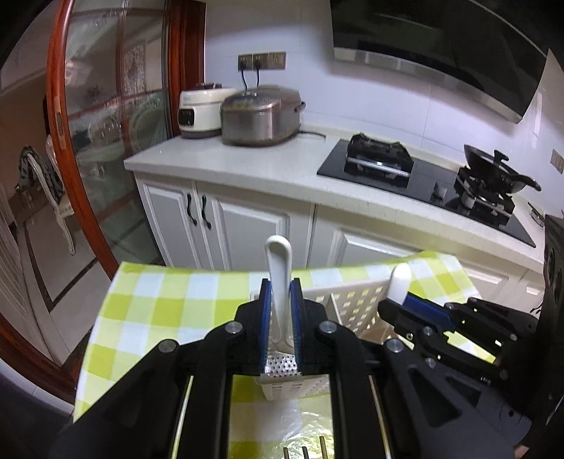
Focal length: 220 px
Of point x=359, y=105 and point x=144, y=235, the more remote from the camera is point x=144, y=235.
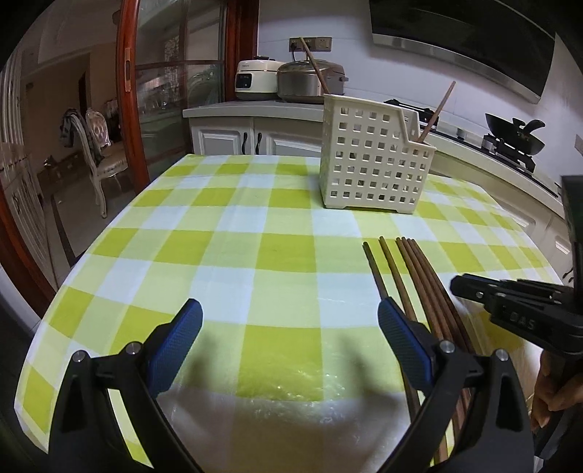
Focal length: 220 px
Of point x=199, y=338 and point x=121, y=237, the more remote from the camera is point x=121, y=237.
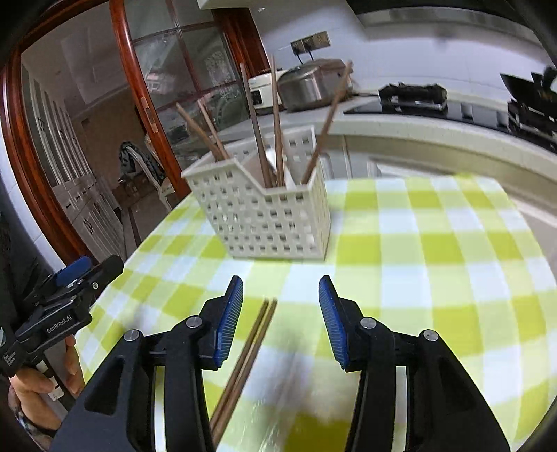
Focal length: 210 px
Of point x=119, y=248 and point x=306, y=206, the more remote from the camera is point x=119, y=248.
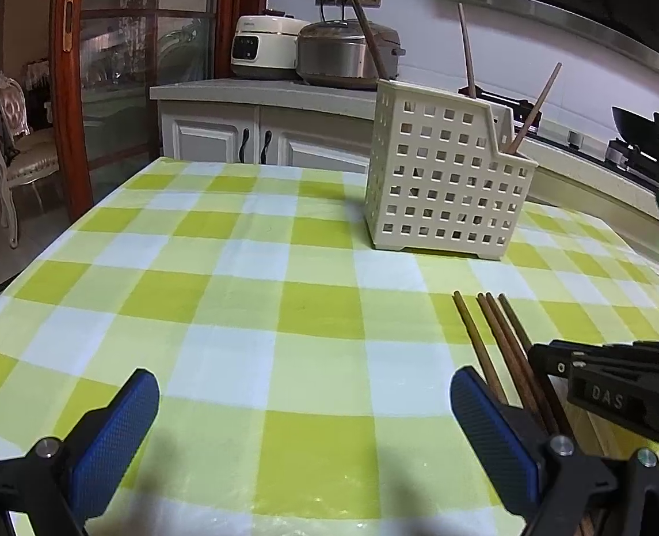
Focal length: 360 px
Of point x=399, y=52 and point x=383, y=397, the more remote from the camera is point x=399, y=52.
